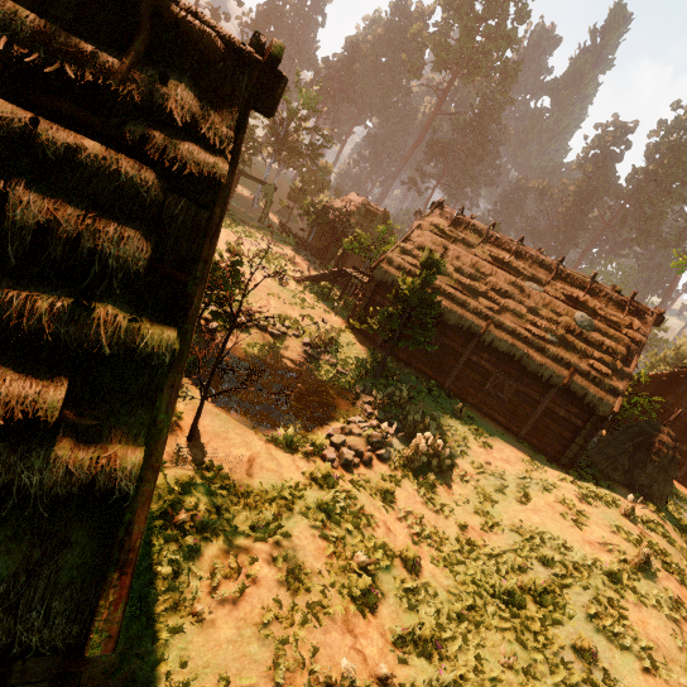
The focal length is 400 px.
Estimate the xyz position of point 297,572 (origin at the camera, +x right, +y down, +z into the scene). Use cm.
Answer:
(-82, 420, 762)

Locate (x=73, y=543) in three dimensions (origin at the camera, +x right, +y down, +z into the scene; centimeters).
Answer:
(-197, 147, 314)

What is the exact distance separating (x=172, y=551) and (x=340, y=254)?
75.9 feet

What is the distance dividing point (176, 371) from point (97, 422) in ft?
2.38

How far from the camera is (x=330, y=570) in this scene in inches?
323

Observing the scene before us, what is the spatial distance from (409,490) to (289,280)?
14.9 metres

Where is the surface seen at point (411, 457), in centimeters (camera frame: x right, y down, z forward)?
(240, 398, 1416)

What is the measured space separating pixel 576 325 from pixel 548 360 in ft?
8.18

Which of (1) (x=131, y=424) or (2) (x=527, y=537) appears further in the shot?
(2) (x=527, y=537)

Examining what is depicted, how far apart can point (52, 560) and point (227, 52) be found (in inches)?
221

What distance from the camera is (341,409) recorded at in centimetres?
1590

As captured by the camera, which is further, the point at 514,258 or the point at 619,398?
the point at 514,258

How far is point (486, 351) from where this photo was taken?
18.5 m

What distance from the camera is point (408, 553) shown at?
9.64 m

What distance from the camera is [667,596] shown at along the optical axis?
32.2 ft

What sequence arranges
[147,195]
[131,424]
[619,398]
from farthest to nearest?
[619,398] → [147,195] → [131,424]

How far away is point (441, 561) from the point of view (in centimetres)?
996

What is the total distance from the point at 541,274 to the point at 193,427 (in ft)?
57.6

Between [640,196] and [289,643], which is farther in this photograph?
[640,196]

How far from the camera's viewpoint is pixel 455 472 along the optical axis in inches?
564

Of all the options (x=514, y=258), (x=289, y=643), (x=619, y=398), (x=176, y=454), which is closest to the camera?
(x=289, y=643)

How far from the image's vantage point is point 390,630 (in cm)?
772

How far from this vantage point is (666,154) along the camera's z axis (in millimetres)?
58320
